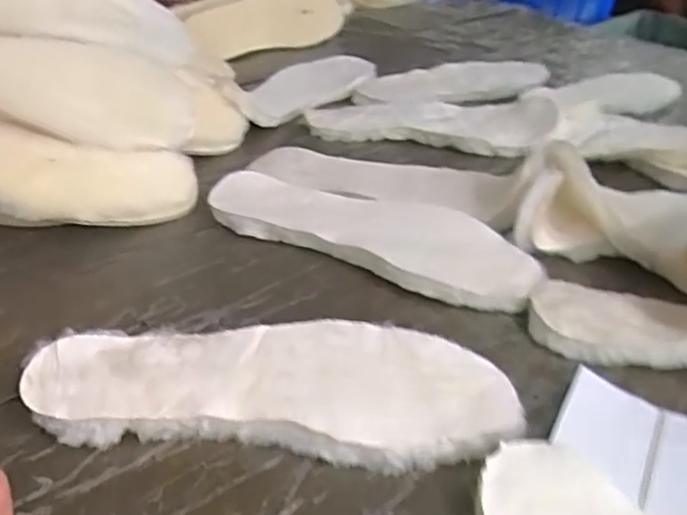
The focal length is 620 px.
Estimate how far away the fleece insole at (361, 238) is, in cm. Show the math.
Opposite edges: (217, 181), (534, 285)
Real span: about 26.9 cm
Apparent span = sqrt((534 - 217)^2 + (285 - 181)^2) = 334 px
Distance = focal length * real span / apparent span = 620 * 26.9 / 334 = 49.9 cm
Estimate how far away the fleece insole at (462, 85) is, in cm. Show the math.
Opposite edges: (355, 90), (549, 76)
Real span: about 25.3 cm
Apparent span = sqrt((549 - 355)^2 + (90 - 76)^2) = 195 px
Distance = focal length * real span / apparent span = 620 * 25.3 / 195 = 80.4 cm
